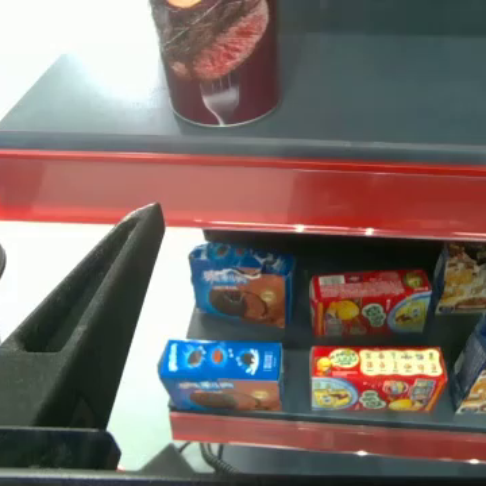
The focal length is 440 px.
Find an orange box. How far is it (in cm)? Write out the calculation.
Position in the image: (381, 377)
Edge pixels: (312, 378), (445, 379)
Span in pixels = √((445 − 312)² + (379 − 378)²) = 133 px
Real span ≈ 13.6 cm
Depth = focal length × real span / span in pixels = 440 × 13.6 / 133 = 45.0 cm
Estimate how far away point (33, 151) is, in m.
0.22
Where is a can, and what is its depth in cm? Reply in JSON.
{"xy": [215, 33], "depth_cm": 19.0}
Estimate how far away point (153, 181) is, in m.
0.22
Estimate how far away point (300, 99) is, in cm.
23.8
